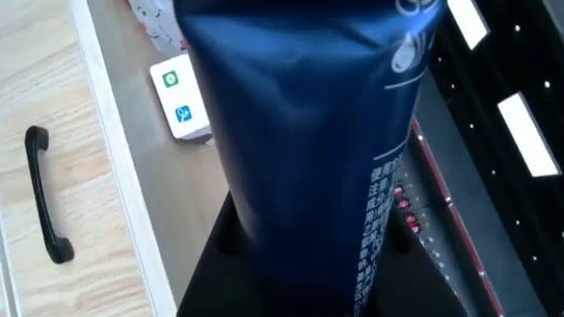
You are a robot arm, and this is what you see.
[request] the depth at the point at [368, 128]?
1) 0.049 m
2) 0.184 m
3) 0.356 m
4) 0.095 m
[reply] 1
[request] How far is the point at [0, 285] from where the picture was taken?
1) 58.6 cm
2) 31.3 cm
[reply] 2
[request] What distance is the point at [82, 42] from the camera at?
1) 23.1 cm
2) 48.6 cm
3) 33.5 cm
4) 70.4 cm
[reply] 3
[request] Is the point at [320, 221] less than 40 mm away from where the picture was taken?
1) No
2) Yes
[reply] 1
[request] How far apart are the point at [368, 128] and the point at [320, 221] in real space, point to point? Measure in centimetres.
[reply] 1.8 cm
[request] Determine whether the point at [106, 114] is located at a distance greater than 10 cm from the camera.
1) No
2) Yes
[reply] 2
